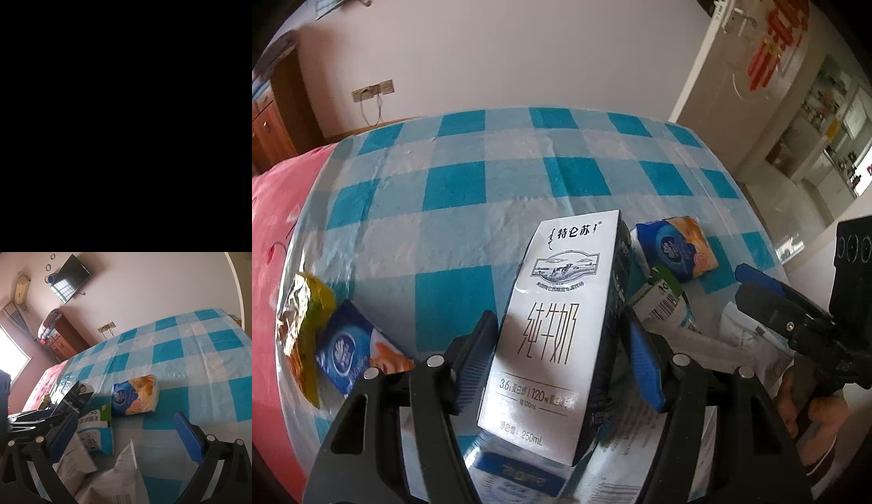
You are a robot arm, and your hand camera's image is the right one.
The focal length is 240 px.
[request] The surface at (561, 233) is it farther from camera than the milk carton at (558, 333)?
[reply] yes
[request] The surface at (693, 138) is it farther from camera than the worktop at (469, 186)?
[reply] yes
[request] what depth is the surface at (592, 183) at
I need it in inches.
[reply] Looks like 8.5 in.
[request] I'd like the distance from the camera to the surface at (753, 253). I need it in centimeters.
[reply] The surface at (753, 253) sits about 21.9 cm away.
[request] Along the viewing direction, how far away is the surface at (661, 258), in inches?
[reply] Its depth is about 6.7 in.
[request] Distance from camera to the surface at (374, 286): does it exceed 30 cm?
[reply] no
